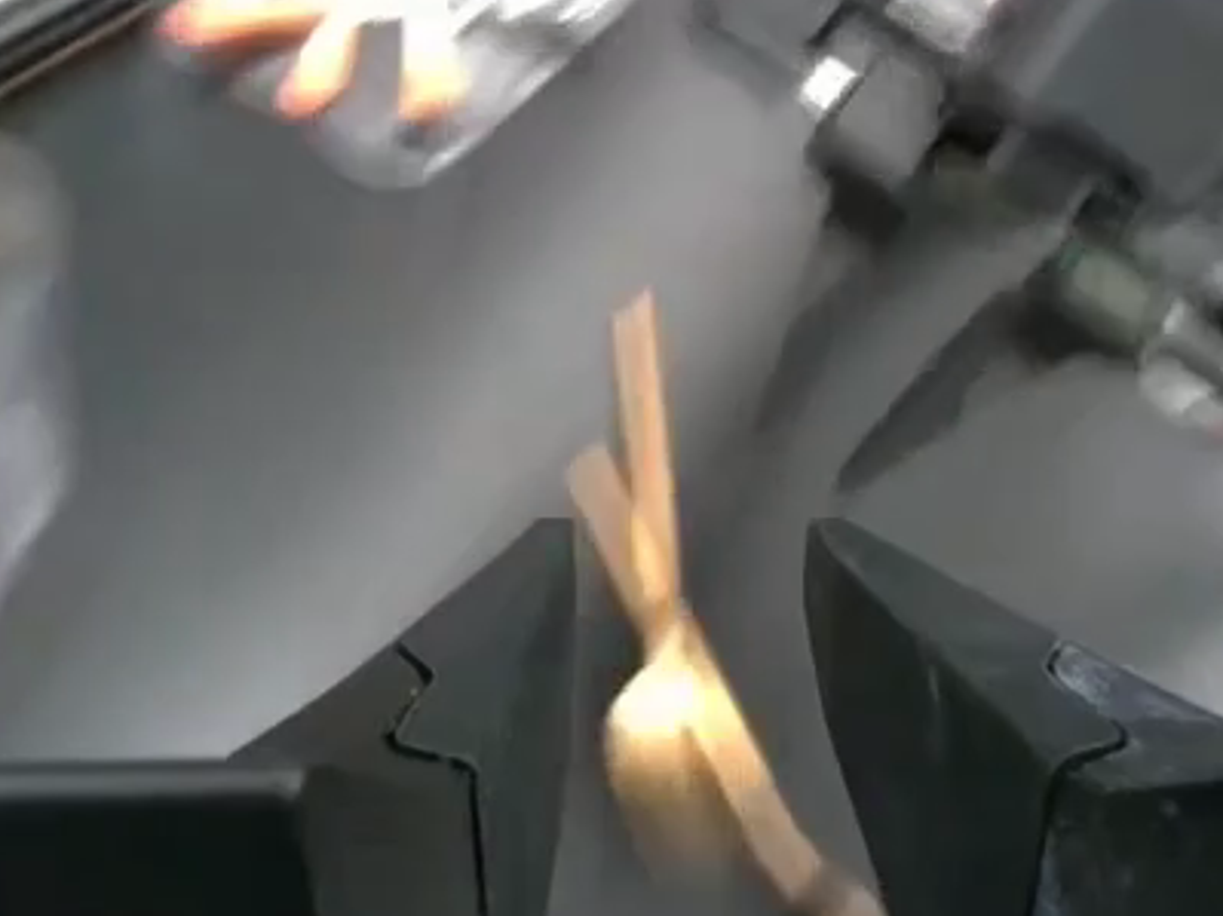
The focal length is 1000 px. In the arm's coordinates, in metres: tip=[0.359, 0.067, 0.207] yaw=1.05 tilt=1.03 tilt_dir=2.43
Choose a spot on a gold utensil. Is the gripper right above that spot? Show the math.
Gold utensil: pixel (694, 782)
Where the gripper would land: (416, 909)
Error right in the image ≈ 0.081 m
Error up in the image ≈ 0.040 m
Image right, in the arm's axes = (cos(yaw), sin(yaw)) = (cos(1.05), sin(1.05)) = (0.498, 0.867)
Image up, in the arm's axes = (-sin(yaw), cos(yaw)) = (-0.867, 0.498)
Move = error right × image right + error up × image up = 0.081 × (0.498, 0.867) + 0.040 × (-0.867, 0.498) = (0.006, 0.090) m
Goal = tip + move = (0.359, 0.067) + (0.006, 0.090) = (0.365, 0.157) m
Length of the move = √(0.006² + 0.090²) = 0.090 m
Lined up (within 0.02 m)? 0.090 ≥ 0.02, so no
